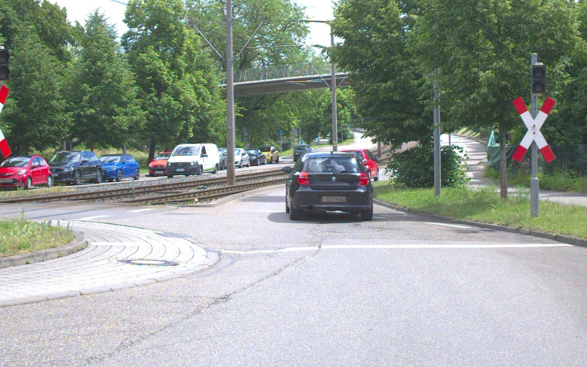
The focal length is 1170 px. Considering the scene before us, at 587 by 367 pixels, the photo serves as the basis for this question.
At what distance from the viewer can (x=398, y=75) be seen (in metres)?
35.3

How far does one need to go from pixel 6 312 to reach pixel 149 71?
2652 inches

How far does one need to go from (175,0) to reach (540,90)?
54285mm

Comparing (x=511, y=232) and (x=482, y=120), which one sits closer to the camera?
(x=511, y=232)

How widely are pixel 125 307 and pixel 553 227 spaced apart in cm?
1150

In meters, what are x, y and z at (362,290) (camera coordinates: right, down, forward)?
(0.76, 1.16, 12.82)

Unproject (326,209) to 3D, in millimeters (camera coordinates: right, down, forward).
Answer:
(654, 524, 23189)

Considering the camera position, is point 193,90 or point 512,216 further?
point 193,90

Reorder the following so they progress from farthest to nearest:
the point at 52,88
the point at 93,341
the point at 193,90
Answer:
the point at 193,90 > the point at 52,88 > the point at 93,341

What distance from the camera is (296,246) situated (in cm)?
1886

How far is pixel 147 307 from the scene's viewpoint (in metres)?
11.3

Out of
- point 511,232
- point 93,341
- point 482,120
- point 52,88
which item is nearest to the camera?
point 93,341

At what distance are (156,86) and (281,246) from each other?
60698mm

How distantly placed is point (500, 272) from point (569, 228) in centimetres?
609

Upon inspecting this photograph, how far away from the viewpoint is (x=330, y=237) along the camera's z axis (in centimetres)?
2041

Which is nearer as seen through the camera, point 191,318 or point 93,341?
point 93,341

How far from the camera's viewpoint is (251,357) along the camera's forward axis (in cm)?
876

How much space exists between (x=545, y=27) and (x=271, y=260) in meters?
11.2

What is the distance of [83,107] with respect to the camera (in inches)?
2676

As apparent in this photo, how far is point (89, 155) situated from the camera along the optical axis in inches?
2291

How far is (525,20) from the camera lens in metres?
25.7

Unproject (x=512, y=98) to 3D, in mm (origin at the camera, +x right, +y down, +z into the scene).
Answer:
(4830, -1874, 25784)

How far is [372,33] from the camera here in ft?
114
